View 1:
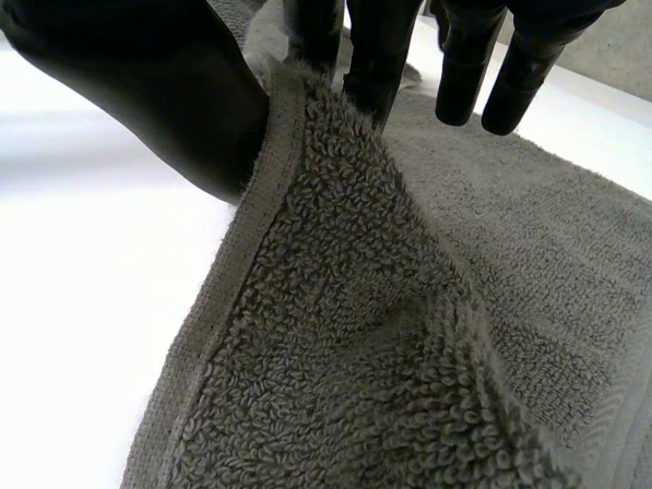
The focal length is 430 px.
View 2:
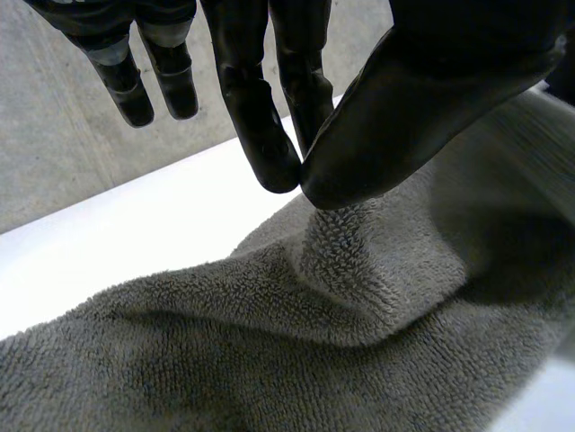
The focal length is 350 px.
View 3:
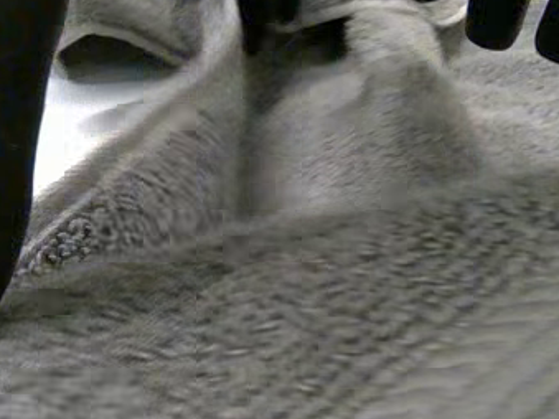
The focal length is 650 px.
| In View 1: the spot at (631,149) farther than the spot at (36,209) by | 8.8 in. |
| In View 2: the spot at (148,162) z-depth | 25.8 in. |
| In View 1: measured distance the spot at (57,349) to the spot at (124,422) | 1.5 in. |
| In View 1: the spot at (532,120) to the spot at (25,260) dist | 17.4 in. |
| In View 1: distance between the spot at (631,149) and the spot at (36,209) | 19.3 in. |
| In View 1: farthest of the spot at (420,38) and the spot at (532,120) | The spot at (420,38). |
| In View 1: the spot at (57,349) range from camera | 5.8 in. |
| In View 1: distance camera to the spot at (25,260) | 6.8 in. |
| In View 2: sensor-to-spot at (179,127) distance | 26.7 in. |
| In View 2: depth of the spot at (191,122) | 27.2 in. |
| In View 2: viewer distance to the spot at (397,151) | 3.1 in. |
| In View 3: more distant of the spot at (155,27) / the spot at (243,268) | The spot at (155,27). |
